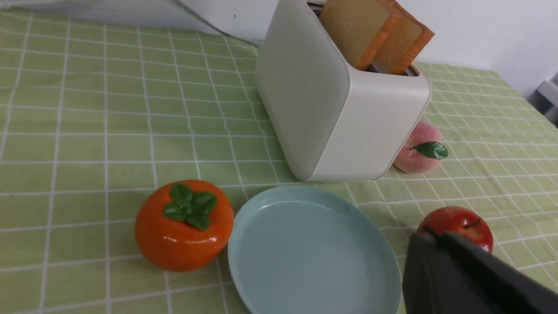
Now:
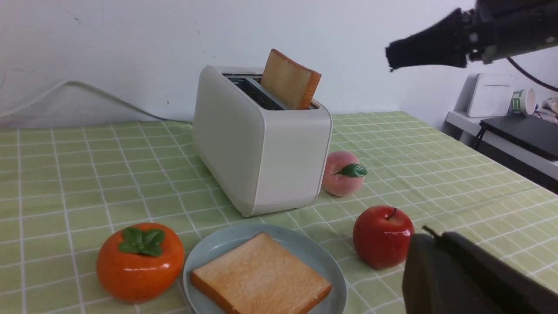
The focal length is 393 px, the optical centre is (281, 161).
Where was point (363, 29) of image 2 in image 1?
out of view
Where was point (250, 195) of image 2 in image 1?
[311, 162]
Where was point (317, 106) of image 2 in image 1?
[417, 72]
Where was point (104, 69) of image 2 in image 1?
out of view
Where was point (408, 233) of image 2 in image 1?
[487, 248]
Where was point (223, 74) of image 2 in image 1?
[308, 4]
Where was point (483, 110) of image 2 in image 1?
out of view
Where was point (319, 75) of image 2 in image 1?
[431, 33]
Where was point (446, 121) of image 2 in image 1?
[538, 91]
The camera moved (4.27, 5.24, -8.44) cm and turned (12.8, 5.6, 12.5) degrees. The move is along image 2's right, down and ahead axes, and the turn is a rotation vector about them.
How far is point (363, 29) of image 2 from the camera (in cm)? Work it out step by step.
Same point in image 1: out of view, so can't triangulate
Depth by eye: about 95.4 cm
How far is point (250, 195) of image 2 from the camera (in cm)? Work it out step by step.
Same point in image 1: (311, 162)
Lens distortion: small
With the camera's turn undone = (311, 162) rotated by (-12.8, -5.6, -12.5) degrees = (282, 248)
Shift in y = 248 - 195 = 53 px
Pixels from centre = 248 - 161 = 87 px
Depth = (focal length * move down - pixels from centre * move ahead) / shift = (393 * 5.24 - 87 * (-8.44)) / 53 = (2059.32 - (-734.28)) / 53 = 2793.6 / 53 = 52.7 cm
